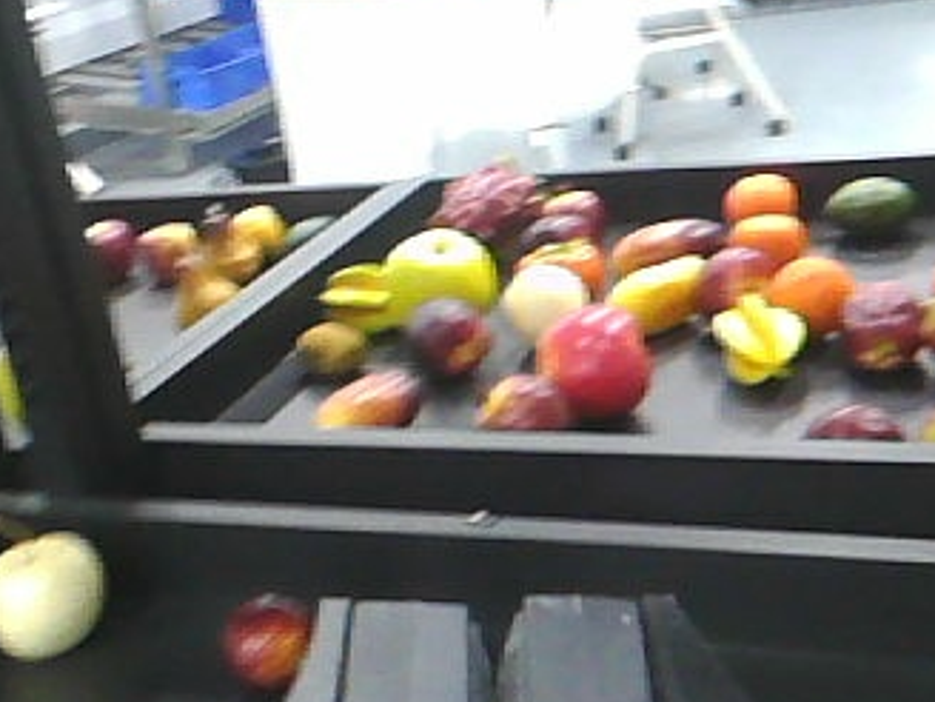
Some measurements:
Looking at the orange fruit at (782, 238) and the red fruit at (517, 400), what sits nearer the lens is the red fruit.
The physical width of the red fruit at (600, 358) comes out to 9.1 centimetres.
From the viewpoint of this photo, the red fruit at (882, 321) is 115.8 centimetres away.
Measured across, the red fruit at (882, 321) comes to 6.1 centimetres.
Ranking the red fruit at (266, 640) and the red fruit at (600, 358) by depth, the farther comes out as the red fruit at (600, 358).
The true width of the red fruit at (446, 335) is 7.3 centimetres.
